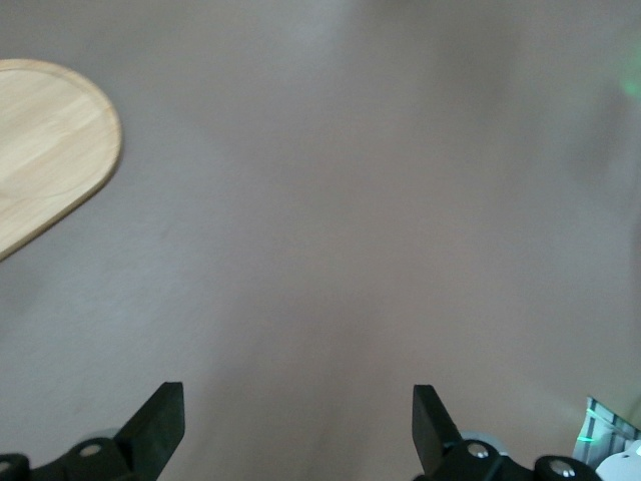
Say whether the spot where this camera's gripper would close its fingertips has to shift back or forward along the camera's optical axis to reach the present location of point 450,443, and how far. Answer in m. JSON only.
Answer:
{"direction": "back", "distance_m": 0.052}

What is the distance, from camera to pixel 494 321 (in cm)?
44.8

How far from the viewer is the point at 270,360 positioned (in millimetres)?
354

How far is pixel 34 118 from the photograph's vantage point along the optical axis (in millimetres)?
329

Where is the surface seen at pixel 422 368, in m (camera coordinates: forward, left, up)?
(0.403, -0.102, -0.128)

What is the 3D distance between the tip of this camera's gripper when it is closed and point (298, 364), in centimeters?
20.4

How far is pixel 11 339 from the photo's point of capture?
0.294m

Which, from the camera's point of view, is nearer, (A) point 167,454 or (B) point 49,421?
(A) point 167,454

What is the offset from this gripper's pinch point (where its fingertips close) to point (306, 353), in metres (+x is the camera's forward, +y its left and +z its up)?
(0.202, 0.006, -0.040)

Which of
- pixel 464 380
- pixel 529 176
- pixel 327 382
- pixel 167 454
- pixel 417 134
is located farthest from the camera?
pixel 529 176

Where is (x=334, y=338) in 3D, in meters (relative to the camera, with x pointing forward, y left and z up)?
(0.379, -0.010, -0.091)

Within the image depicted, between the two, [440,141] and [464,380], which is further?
[440,141]

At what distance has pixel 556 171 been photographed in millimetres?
547

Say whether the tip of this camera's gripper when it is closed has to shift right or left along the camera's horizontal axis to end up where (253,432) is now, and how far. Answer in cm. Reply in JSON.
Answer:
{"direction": "left", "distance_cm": 5.0}

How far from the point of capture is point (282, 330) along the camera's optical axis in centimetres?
36.4

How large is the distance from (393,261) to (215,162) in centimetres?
21.0

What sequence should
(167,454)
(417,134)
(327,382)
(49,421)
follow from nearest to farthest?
1. (167,454)
2. (49,421)
3. (327,382)
4. (417,134)

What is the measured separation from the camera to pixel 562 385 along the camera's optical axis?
0.459 meters

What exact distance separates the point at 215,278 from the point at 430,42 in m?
0.424

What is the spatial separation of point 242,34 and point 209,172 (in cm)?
17.1

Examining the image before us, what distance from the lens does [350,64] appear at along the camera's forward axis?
0.466 m

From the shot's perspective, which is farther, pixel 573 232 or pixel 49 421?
pixel 573 232

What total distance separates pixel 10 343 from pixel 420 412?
1.036ft

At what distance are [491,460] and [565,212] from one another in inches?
20.88

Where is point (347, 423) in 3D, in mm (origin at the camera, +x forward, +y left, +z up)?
(363, -22, -168)

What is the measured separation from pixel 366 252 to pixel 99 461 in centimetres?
33.4

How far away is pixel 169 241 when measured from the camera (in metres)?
0.349
